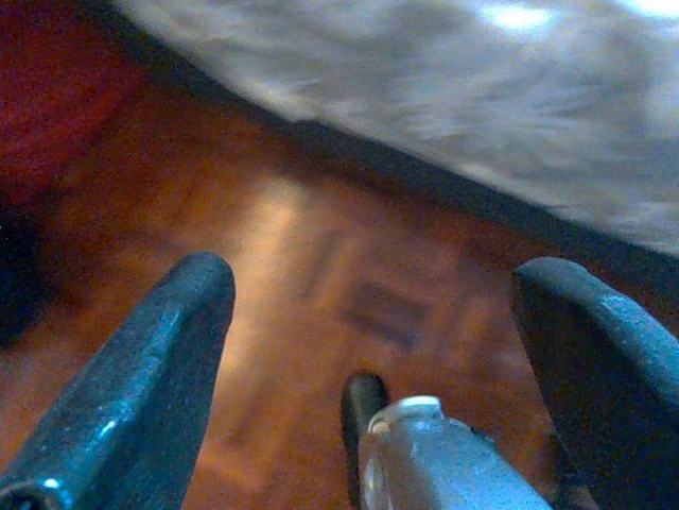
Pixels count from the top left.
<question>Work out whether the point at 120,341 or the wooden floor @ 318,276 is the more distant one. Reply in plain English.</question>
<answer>Between the point at 120,341 and the wooden floor @ 318,276, the greater distance from the camera belongs to the wooden floor @ 318,276.</answer>
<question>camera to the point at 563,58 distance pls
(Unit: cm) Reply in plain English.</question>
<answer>In camera coordinates, the point at 563,58 has a depth of 28.9 centimeters.</answer>
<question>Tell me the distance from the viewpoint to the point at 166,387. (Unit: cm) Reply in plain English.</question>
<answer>The range from the camera to the point at 166,387 is 6.3 centimeters.</answer>
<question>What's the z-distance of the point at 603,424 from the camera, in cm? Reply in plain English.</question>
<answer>The distance from the camera to the point at 603,424 is 7.0 centimeters.</answer>
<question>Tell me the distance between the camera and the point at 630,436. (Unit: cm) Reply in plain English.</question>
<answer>From where the picture was taken, the point at 630,436 is about 6.4 centimeters away.</answer>
